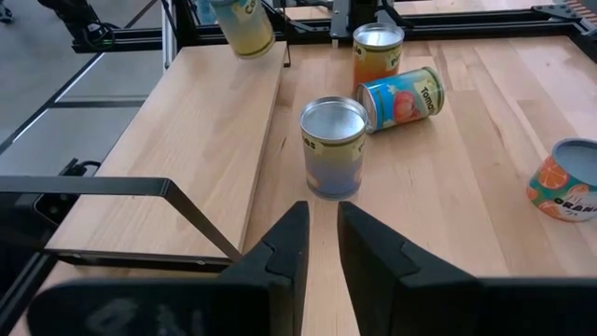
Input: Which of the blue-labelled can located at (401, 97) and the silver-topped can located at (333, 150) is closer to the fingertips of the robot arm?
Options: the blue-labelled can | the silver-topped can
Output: the silver-topped can
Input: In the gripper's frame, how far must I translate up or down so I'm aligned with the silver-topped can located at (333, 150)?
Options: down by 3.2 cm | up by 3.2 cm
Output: down by 3.2 cm
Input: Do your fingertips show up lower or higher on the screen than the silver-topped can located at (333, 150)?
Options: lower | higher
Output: lower
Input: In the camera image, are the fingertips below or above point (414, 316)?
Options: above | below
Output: above
